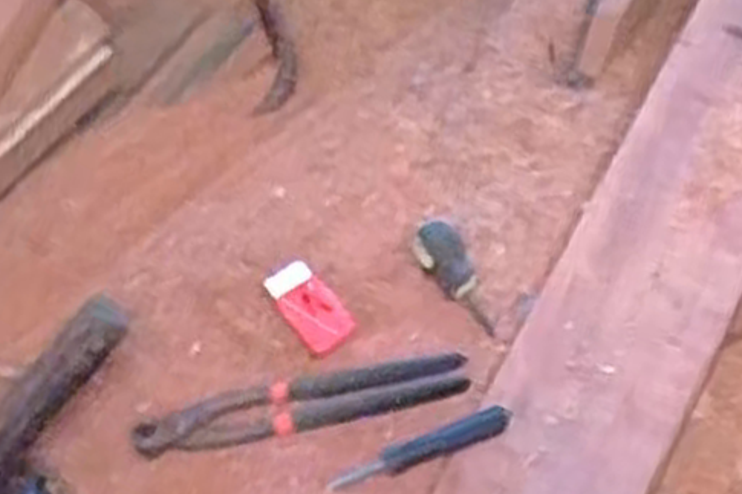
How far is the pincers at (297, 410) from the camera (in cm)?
82.8
